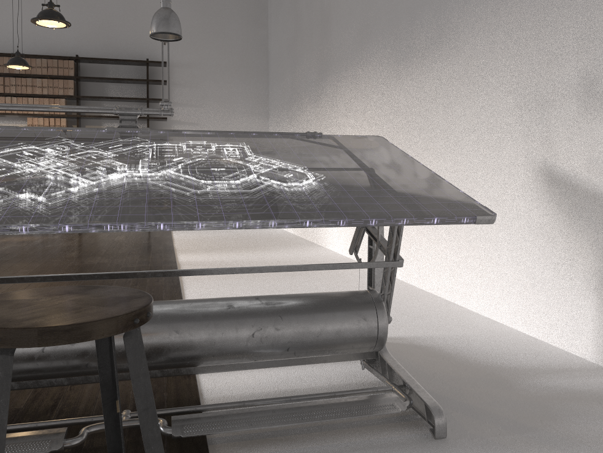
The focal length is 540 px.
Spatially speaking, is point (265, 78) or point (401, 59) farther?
point (265, 78)

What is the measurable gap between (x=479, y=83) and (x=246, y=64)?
6146 mm

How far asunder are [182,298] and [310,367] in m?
1.41

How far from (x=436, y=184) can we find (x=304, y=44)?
506 cm

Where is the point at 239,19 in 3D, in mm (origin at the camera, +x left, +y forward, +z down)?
(969, 8376, -3236)

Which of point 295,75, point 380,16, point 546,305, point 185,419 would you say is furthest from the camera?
point 295,75

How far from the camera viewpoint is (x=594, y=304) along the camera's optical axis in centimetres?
217

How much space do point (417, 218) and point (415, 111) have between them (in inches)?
91.2

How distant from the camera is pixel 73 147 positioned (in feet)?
5.99

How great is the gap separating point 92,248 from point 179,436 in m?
4.61

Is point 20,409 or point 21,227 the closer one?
point 21,227

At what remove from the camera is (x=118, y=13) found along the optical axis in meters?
7.93

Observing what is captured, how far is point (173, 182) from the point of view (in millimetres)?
1578

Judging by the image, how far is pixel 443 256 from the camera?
3.32 m

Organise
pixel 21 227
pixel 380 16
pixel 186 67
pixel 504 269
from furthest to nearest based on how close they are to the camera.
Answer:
pixel 186 67 → pixel 380 16 → pixel 504 269 → pixel 21 227

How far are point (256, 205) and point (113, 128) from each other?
0.92m

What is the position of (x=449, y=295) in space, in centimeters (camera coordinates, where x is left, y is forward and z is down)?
(-88, 328, 41)

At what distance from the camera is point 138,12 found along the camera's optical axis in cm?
800

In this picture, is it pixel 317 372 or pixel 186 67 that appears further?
pixel 186 67

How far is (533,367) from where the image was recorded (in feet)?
7.00

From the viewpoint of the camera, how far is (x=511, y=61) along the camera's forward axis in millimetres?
2613

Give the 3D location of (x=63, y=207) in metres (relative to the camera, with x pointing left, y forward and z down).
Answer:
(0.59, 1.35, -0.05)

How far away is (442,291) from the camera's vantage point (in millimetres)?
3354
